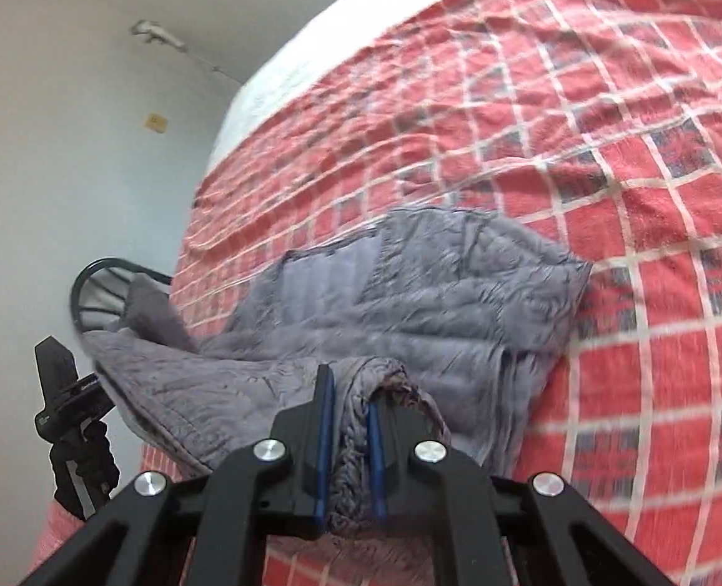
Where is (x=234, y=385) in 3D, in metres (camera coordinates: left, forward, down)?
(0.059, 0.169, 0.044)

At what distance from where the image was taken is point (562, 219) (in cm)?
24.6

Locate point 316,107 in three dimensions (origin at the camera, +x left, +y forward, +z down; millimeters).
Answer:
(73, 597, -317)

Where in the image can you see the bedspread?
(691, 188)

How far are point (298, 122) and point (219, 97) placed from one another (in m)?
1.347

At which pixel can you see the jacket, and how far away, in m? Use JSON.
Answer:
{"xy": [441, 301], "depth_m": 0.262}

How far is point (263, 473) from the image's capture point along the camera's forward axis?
7.3 centimetres

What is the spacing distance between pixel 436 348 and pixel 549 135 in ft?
0.643

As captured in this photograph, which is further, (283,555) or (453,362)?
(283,555)

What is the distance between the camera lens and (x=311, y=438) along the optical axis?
0.091 meters

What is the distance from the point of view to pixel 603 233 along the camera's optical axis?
221mm

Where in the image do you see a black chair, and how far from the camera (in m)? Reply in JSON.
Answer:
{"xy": [103, 294], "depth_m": 1.166}

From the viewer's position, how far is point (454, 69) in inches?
14.85

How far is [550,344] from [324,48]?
2.472 ft

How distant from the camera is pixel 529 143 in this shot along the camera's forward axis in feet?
0.917

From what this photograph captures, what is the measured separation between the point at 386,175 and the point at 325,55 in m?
0.456

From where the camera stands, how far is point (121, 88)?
4.235 feet

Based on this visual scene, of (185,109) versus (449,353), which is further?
(185,109)

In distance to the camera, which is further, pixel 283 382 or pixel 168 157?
pixel 168 157

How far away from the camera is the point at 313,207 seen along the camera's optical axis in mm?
489
